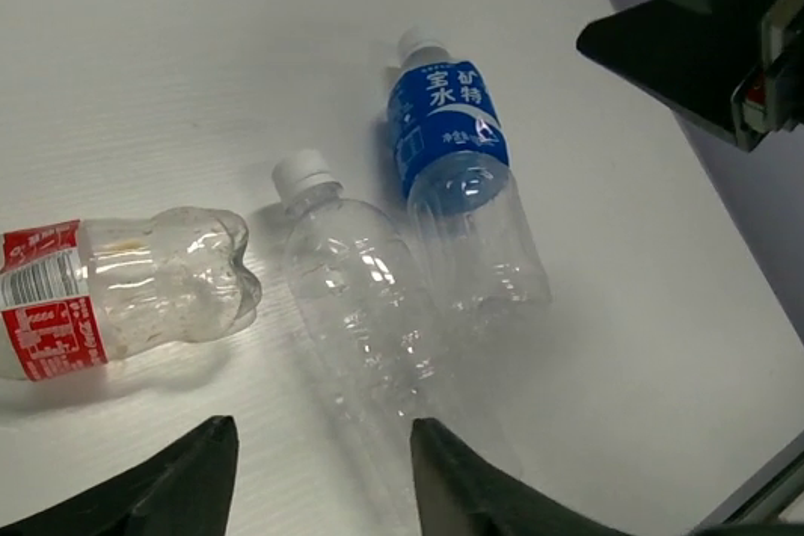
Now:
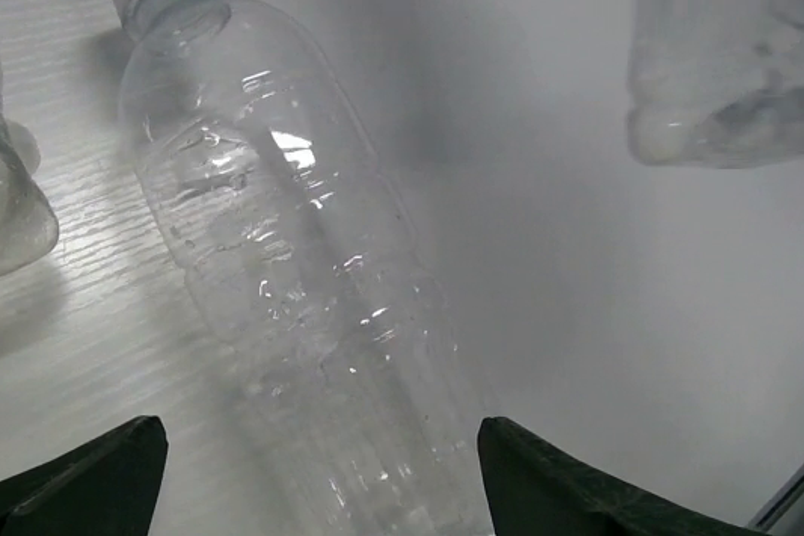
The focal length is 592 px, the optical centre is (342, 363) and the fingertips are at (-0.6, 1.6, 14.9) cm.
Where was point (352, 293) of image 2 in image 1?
[403, 358]
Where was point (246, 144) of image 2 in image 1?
[347, 270]
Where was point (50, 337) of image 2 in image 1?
[233, 375]
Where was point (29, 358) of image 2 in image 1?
[220, 387]
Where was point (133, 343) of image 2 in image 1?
[280, 381]
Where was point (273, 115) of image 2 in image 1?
[361, 256]
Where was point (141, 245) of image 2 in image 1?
[287, 324]
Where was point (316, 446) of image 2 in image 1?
[379, 448]
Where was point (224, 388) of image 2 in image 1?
[328, 411]
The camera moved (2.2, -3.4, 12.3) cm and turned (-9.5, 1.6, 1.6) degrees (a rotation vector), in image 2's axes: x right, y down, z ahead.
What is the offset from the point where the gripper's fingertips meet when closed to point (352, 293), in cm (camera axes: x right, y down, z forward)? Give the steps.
Match in image 1: (403, 358)
Lens distortion: small
Without the rotation = (403, 358) rotated by (9.5, -1.6, -1.6) degrees = (386, 257)
Shift in y = 257 - 293 = -36 px
Pixels from centre = 257 - 363 = -106 px
Depth = (focal length · move down - pixels from centre · move ahead) / shift = (592 · (-3.4) - (-106) · 12.3) / (-36) = (-2012.8 - (-1303.8)) / (-36) = -709 / (-36) = 19.7 cm
Right of the camera = (x - centre x) · depth / focal length = (352 - 342) · 19.7 / 592 = 0.3 cm
Down from the camera = (y - centre y) · depth / focal length = (293 - 363) · 19.7 / 592 = -2.3 cm
From the fingertips = (right, down, depth) - fingertips = (0.3, -2.3, 19.7) - (-0.6, 1.6, 14.9) = (0.9, -3.9, 4.8) cm
Would the fingertips close on that exact spot? no
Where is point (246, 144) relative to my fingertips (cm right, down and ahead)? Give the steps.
Match in image 1: (347, 270)
Lens distortion: small
Without the rotation = (347, 270) rotated by (9.5, -1.6, -1.6) degrees = (326, 166)
Shift in x = 326 - 246 = 80 px
Pixels from centre = 326 - 342 = -16 px
Depth = (focal length · move right - pixels from centre · move ahead) / shift = (592 · 2.2 - (-16) · 12.3) / 80 = (1302.4 - (-196.8)) / 80 = 1499.2 / 80 = 18.7 cm
Right of the camera = (x - centre x) · depth / focal length = (246 - 342) · 18.7 / 592 = -3.0 cm
Down from the camera = (y - centre y) · depth / focal length = (144 - 363) · 18.7 / 592 = -6.9 cm
From the fingertips = (right, down, depth) - fingertips = (-3.0, -6.9, 18.7) - (-0.6, 1.6, 14.9) = (-2.4, -8.5, 3.8) cm
Would the fingertips close on that exact spot? no
